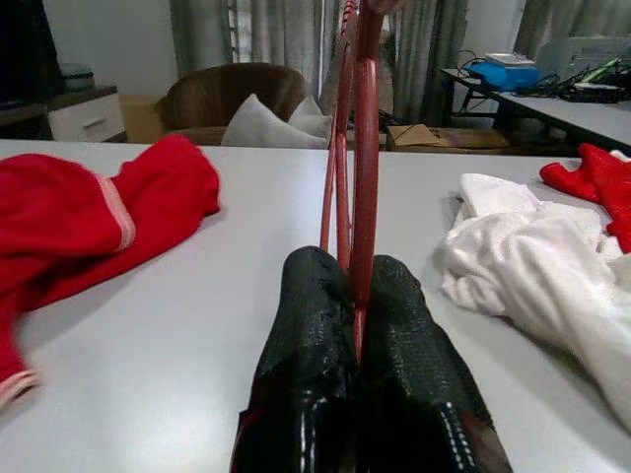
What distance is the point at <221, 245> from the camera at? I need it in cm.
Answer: 39.0 cm
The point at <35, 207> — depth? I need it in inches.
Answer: 12.1 in
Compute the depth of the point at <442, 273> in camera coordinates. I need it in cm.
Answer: 35.6 cm
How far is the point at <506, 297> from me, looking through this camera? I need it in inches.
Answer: 11.3 in
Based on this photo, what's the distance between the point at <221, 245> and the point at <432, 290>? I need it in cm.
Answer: 20.1 cm
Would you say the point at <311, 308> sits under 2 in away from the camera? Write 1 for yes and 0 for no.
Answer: 0
